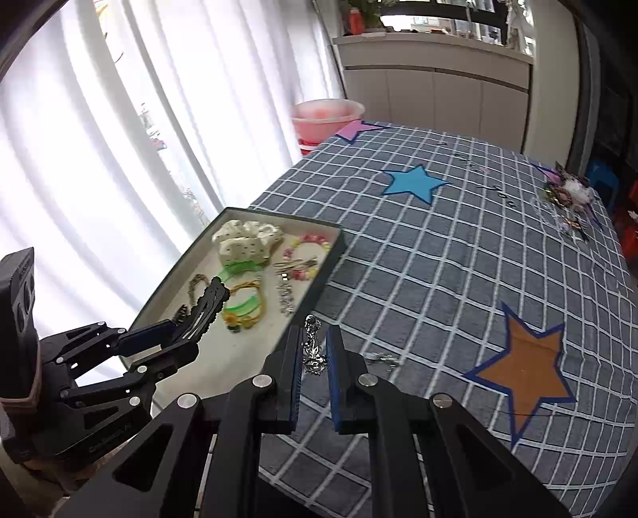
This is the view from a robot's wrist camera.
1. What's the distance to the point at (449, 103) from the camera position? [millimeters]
992 millimeters
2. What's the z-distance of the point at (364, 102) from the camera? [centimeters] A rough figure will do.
127 centimeters
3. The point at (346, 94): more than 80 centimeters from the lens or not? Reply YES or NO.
YES
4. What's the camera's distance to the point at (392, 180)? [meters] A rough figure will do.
0.39 meters
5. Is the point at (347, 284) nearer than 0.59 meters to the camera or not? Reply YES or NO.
YES
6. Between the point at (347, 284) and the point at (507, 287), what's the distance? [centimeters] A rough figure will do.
20 centimeters
